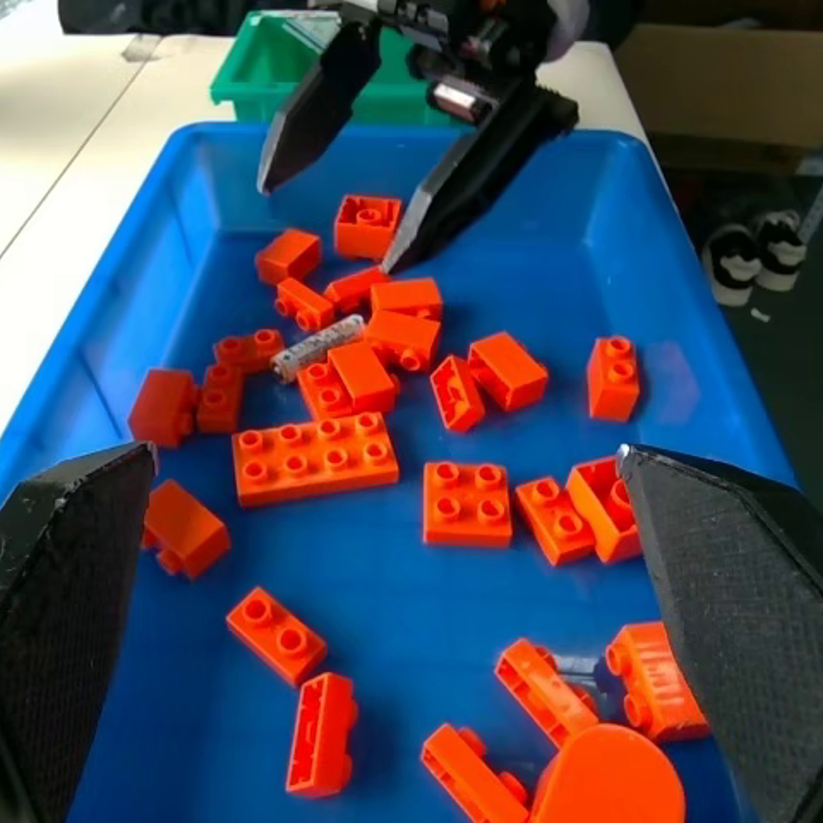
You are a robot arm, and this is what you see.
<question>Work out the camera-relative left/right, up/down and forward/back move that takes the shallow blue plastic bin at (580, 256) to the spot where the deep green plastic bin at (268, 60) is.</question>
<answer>left: 168 mm, up: 143 mm, forward: 78 mm</answer>
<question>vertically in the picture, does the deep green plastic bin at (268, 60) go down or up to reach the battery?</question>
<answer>down</answer>
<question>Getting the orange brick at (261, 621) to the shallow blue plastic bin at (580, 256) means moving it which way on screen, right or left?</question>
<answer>right</answer>
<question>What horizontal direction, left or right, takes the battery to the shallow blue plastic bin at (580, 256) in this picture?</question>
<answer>right</answer>
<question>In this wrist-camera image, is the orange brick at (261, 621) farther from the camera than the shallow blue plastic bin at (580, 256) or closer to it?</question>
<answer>closer</answer>
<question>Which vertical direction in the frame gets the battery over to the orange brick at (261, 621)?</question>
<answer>down</answer>
